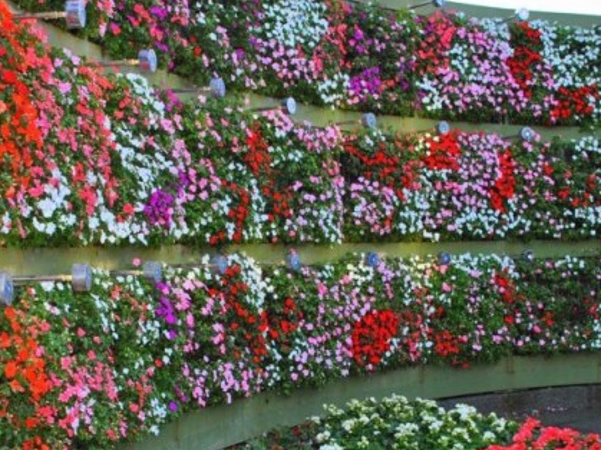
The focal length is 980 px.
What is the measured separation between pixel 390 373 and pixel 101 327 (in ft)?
15.1

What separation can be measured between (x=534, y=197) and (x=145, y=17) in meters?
5.52

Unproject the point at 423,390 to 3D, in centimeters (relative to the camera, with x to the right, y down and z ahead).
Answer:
(121, 163, 958)

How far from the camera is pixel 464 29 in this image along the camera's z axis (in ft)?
34.0

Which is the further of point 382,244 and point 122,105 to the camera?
point 382,244

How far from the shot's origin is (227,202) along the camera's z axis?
23.3 ft

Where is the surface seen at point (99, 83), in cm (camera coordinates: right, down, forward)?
(-113, -79, 555)

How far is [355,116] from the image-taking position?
9.57 meters

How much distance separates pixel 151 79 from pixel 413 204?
377 cm

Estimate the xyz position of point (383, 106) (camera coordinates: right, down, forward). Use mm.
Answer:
(813, -1153, 9753)

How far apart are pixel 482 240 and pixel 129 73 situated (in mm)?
5173

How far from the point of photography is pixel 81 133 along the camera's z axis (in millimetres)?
5110

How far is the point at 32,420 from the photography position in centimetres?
407

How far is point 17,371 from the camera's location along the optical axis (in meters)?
4.02

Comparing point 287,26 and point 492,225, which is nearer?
point 287,26

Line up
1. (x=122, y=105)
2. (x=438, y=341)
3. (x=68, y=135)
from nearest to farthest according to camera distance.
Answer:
1. (x=68, y=135)
2. (x=122, y=105)
3. (x=438, y=341)

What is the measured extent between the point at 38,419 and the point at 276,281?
3749 mm

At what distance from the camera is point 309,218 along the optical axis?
330 inches

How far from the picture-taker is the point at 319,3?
8871mm

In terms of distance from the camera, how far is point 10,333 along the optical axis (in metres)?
4.08

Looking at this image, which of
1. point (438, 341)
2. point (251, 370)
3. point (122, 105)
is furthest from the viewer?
point (438, 341)

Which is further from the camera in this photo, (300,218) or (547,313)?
(547,313)

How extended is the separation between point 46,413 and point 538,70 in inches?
313
